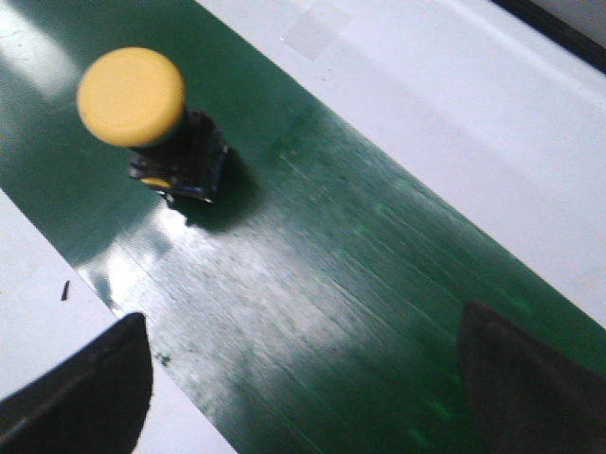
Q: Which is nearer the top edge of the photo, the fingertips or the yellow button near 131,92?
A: the yellow button near 131,92
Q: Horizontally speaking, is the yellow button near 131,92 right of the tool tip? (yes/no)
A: no
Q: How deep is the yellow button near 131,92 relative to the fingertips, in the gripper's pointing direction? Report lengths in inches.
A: 2.5
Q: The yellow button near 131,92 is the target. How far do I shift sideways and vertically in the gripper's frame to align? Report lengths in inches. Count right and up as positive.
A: [-2.4, 2.1]
